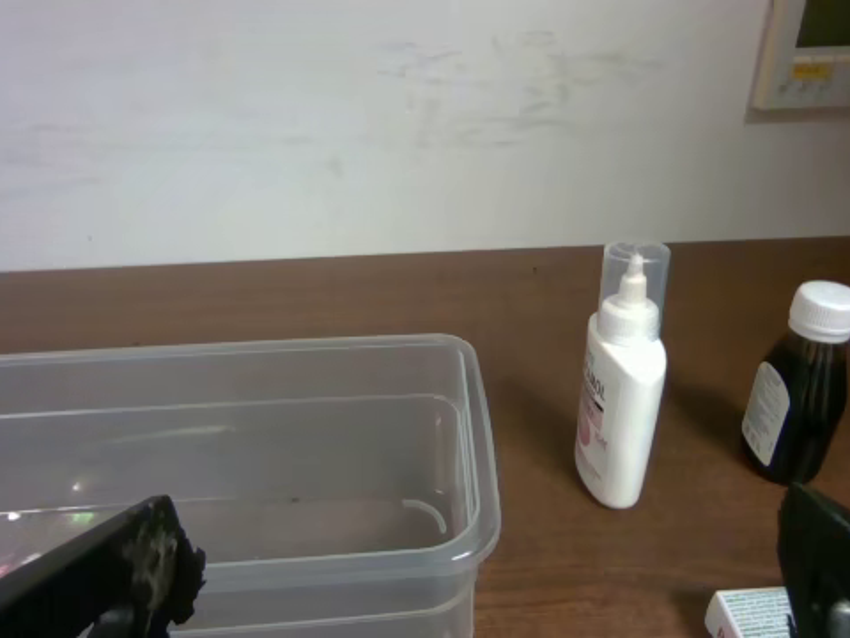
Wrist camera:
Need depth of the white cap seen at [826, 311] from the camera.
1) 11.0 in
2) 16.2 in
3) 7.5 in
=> 1
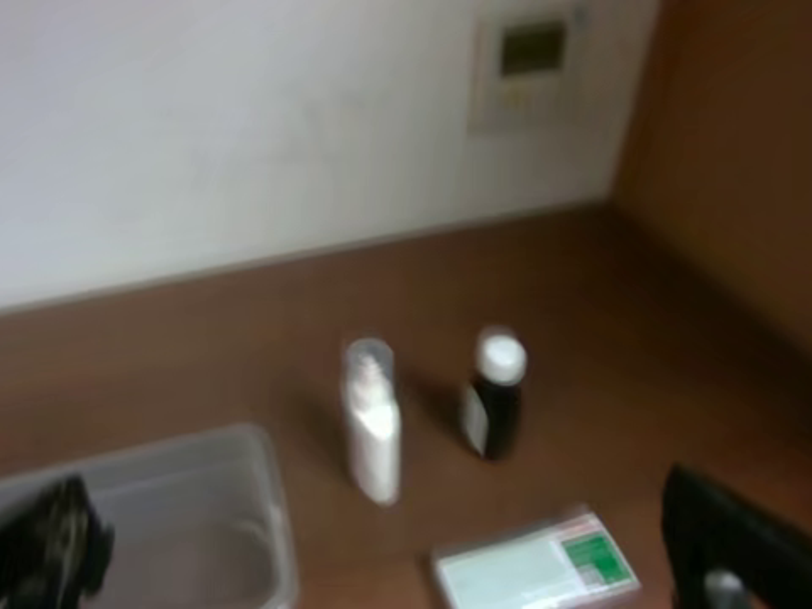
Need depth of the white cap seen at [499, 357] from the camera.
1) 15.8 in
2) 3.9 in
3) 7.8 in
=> 1
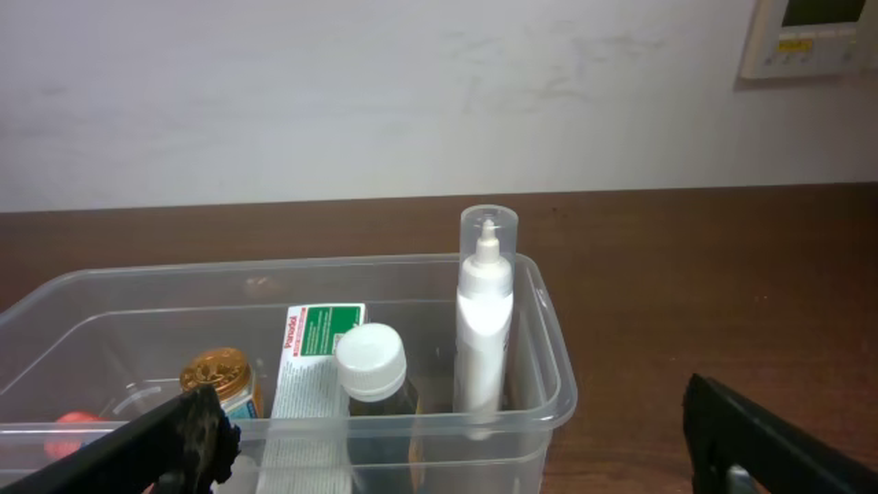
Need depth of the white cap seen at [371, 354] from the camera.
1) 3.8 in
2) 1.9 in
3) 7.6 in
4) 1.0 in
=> 3
